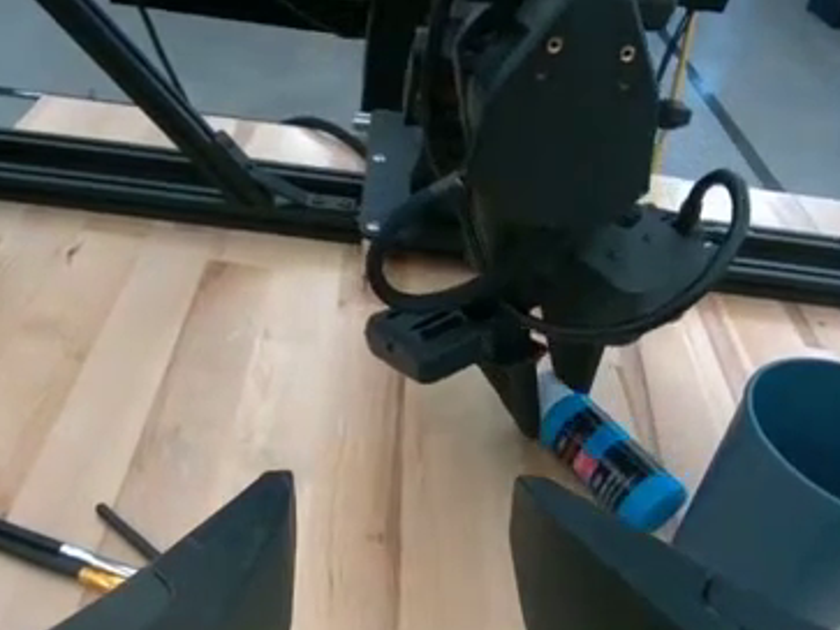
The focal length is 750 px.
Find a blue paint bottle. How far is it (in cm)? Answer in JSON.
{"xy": [637, 492], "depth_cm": 35.3}
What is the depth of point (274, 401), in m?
0.42
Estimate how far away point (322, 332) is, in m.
0.47
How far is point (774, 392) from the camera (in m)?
0.28
